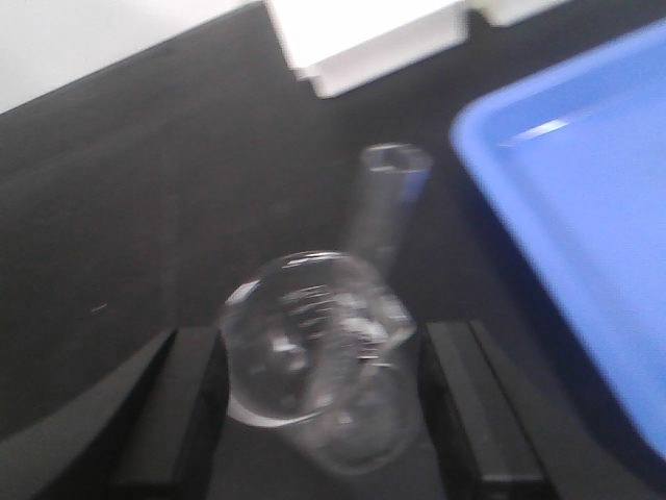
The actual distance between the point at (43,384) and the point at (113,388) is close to 35.2 cm.
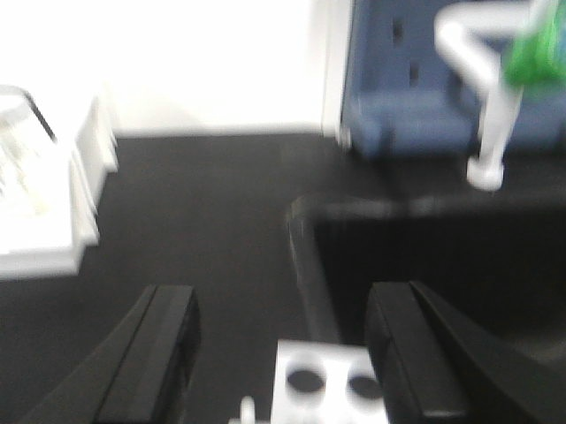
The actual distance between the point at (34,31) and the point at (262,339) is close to 47.0 cm.
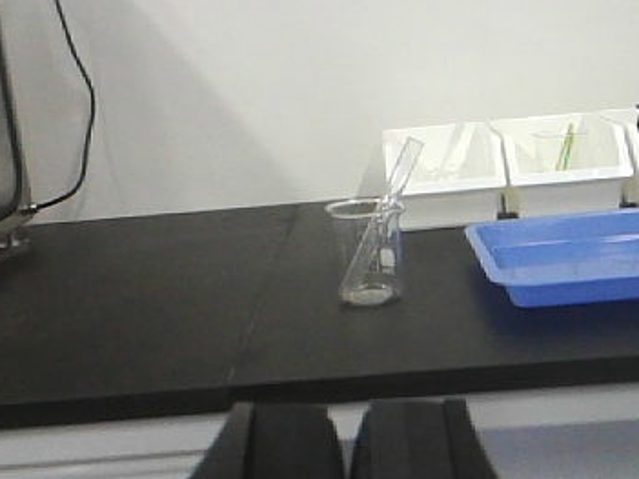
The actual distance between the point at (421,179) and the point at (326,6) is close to 30.7 cm.
